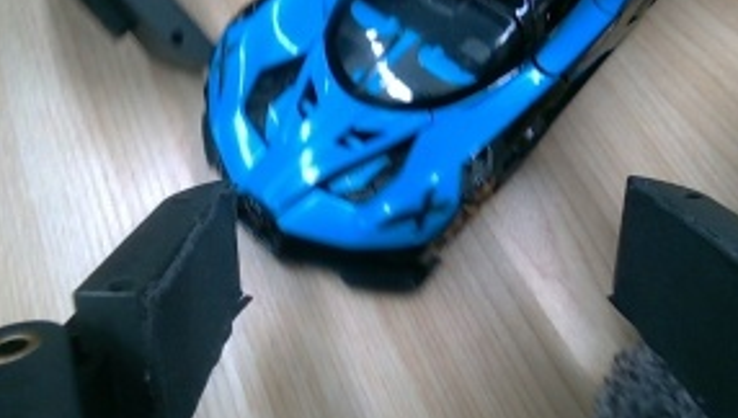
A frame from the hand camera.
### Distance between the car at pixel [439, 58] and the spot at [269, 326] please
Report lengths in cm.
6.7 cm

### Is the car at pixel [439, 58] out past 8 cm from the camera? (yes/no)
yes

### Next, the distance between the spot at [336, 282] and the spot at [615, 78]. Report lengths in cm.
9.0 cm

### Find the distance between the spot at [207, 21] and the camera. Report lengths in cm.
15.4 cm

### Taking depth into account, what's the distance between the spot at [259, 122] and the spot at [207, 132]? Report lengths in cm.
1.3 cm

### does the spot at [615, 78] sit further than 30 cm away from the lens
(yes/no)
no

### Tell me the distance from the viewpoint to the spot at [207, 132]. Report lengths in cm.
12.1 cm

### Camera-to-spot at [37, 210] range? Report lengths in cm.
13.2 cm

